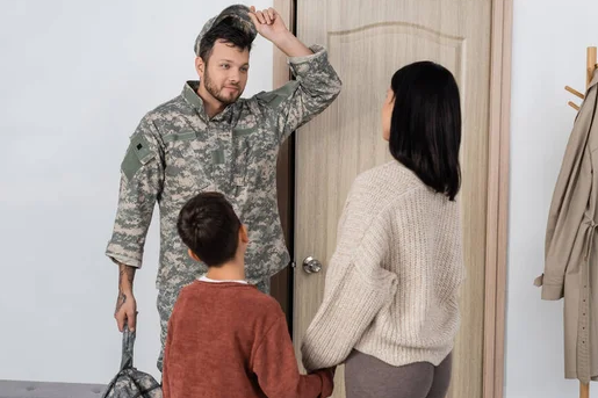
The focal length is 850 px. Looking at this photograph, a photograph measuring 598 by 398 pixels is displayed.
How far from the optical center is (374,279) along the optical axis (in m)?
1.93

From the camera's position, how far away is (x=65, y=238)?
10.7 feet

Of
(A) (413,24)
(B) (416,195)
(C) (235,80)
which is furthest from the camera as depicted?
(A) (413,24)

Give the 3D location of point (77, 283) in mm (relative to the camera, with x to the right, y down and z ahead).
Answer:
(-865, 331, 3277)

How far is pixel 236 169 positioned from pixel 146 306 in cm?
84

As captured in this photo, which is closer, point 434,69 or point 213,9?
point 434,69

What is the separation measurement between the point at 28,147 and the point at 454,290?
6.21 ft

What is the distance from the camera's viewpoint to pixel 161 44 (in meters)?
3.21

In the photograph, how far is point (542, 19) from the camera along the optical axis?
10.5ft

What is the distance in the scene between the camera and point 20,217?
3285 mm

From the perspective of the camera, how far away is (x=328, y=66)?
2.77 m

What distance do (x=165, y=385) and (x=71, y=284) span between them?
51.0 inches

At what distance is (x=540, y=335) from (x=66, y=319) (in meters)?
1.83

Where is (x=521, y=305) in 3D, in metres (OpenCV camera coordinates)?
(0.85, 0.41, 3.24)

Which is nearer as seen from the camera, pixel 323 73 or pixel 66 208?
pixel 323 73

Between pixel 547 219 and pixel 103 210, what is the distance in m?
1.69

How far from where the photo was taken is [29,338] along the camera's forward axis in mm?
3299

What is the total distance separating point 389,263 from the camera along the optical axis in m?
1.99

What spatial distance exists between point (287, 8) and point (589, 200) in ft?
4.23

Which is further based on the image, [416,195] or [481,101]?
[481,101]

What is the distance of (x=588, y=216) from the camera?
294 cm

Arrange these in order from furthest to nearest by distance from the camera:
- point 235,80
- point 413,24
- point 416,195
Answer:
point 413,24
point 235,80
point 416,195

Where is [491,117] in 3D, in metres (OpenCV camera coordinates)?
(0.73, -0.31, 3.22)
